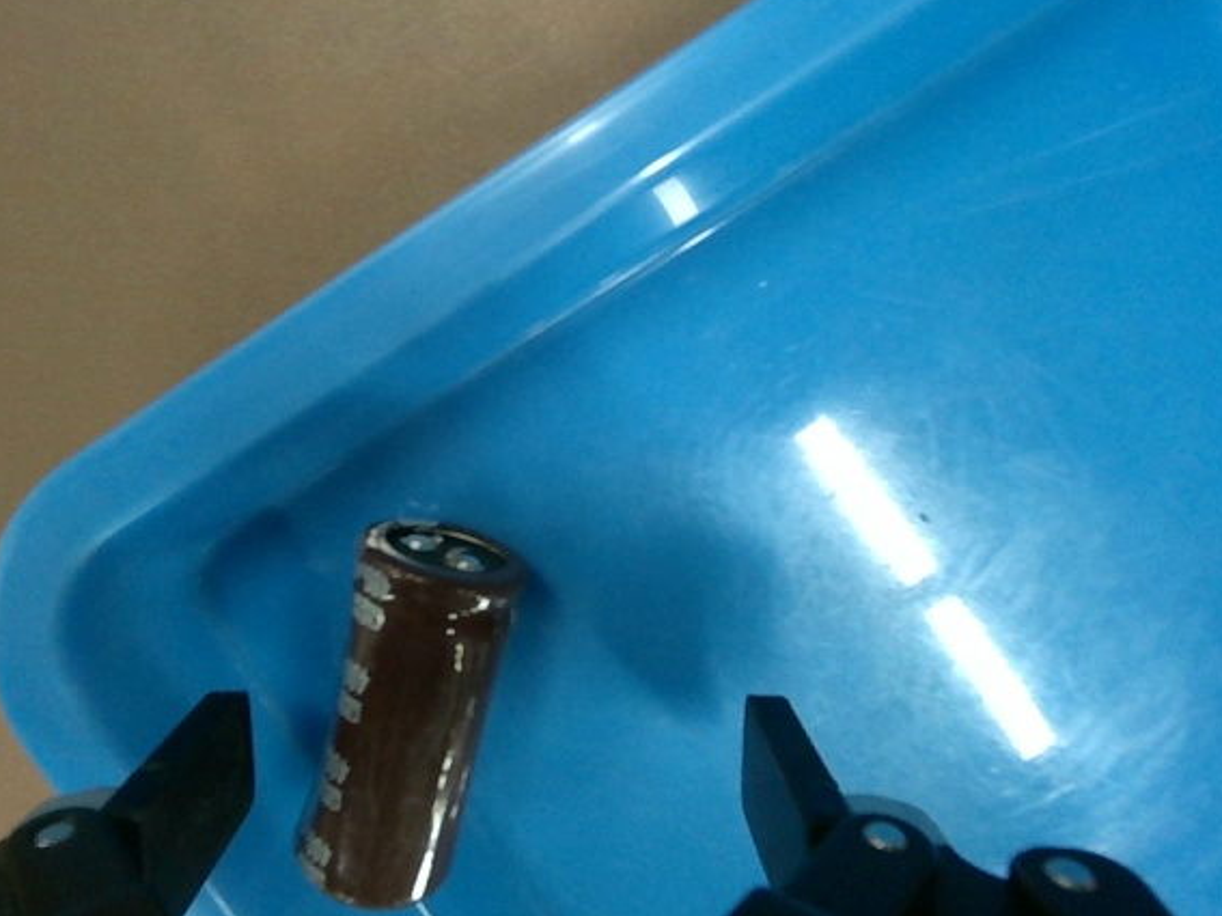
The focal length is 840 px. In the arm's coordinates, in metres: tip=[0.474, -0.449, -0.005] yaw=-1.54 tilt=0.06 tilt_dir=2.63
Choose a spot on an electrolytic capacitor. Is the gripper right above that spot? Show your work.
Electrolytic capacitor: at (408, 742)
Spot straight below the gripper: (497, 742)
Offset right in the picture: about -0.012 m
Offset up in the picture: about 0.014 m
Picture right, in the arm's axes = (cos(yaw), sin(yaw)) = (cos(-1.54), sin(-1.54)) = (0.031, -1.000)
Picture up, in the arm's axes = (-sin(yaw), cos(yaw)) = (1.000, 0.031)
Move = offset right * picture right + offset up * picture up = -0.012 * (0.031, -1.000) + 0.014 * (1.000, 0.031) = (0.014, 0.012) m
Goal = tip + move = (0.474, -0.449) + (0.014, 0.012) = (0.488, -0.437) m
Distance to move = sqrt(0.014^2 + 0.012^2) = 0.018 m
Lined up (within 0.02 m)? 0.018 < 0.02, so yes
